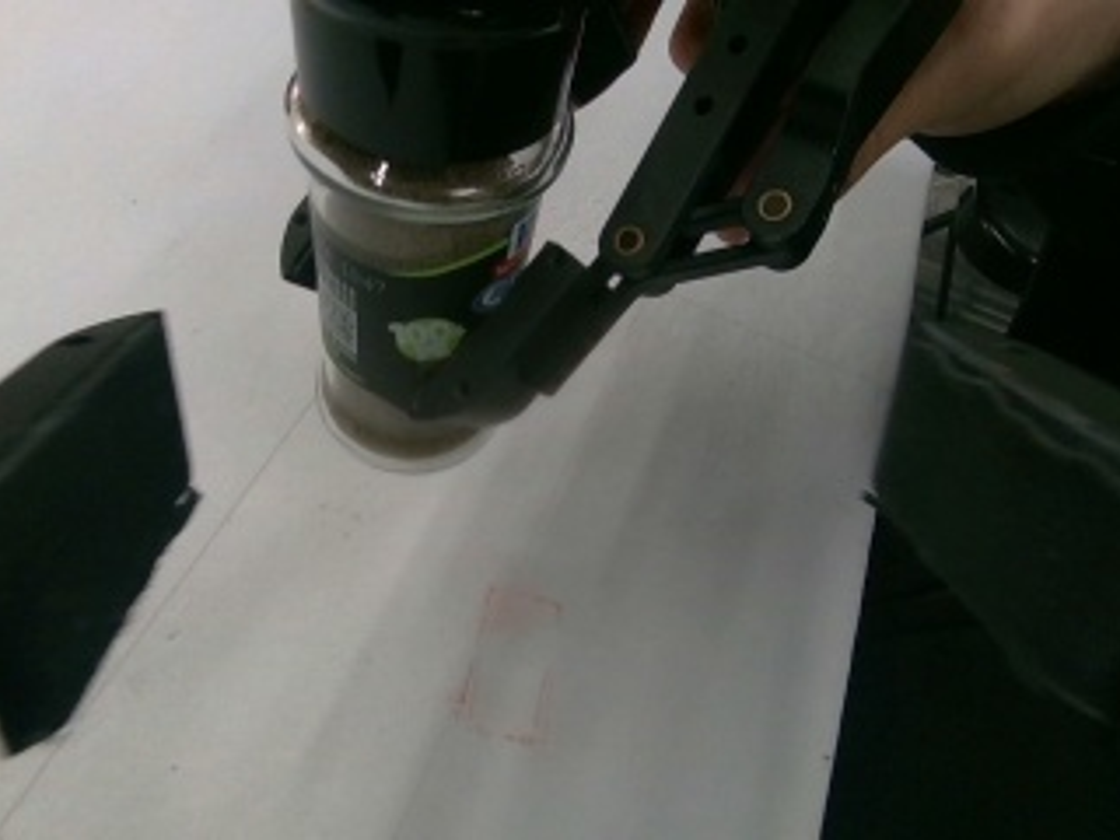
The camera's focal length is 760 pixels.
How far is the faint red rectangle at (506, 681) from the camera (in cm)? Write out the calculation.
Actual size ≈ 4.6 cm
Opposite edges: (495, 738), (526, 587)
Apparent size = sqrt((526 - 495)^2 + (738 - 587)^2) = 154 px
Depth = focal length * actual size / apparent size = 760 * 4.6 / 154 = 22.7 cm
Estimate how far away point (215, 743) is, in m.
0.208
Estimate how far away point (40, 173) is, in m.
0.314
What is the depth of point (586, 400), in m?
0.287
